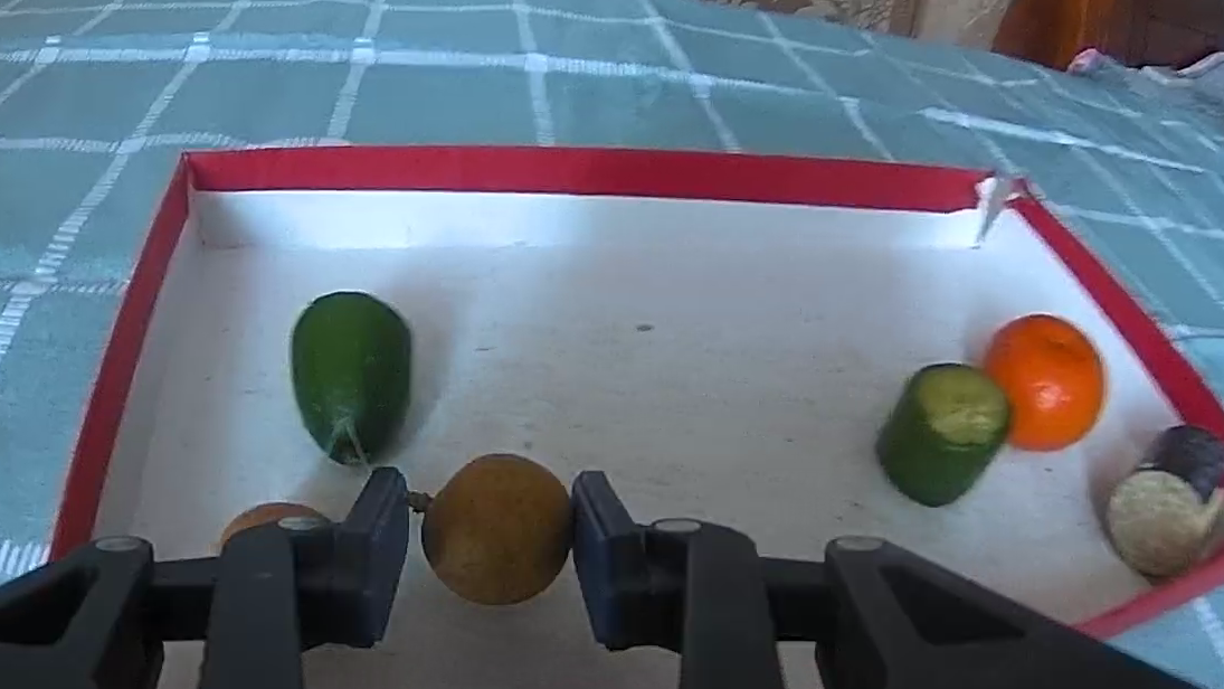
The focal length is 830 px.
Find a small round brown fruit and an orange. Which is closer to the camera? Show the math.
Small round brown fruit: pixel (496, 529), depth: about 13.6 cm
Orange: pixel (1047, 380), depth: about 20.0 cm
Comparison: 13.6 < 20.0
Closer: small round brown fruit
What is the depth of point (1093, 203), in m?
0.37
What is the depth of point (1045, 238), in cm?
27.3
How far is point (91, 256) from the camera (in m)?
0.26
